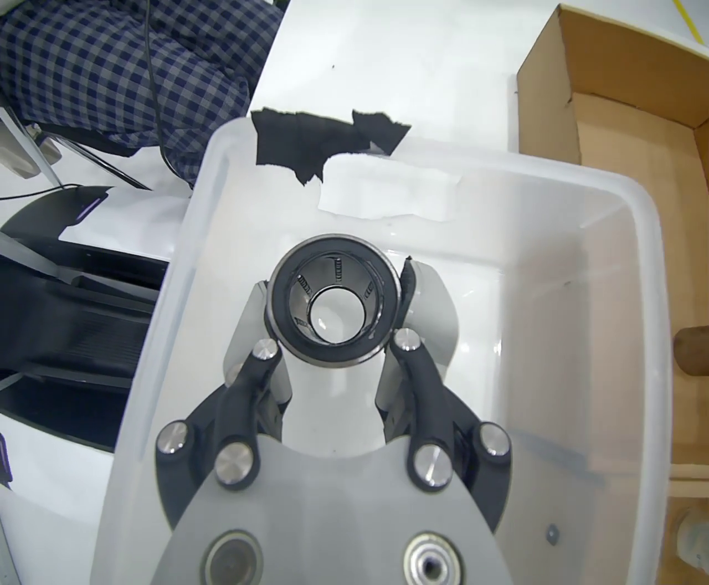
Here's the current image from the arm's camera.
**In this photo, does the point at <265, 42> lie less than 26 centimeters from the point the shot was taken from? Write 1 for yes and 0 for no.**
0

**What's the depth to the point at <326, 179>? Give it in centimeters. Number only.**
14

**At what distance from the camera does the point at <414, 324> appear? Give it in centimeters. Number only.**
10

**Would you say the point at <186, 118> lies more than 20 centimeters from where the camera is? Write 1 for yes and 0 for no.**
1

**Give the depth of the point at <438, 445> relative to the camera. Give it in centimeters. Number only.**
6

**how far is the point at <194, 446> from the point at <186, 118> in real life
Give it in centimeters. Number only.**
44

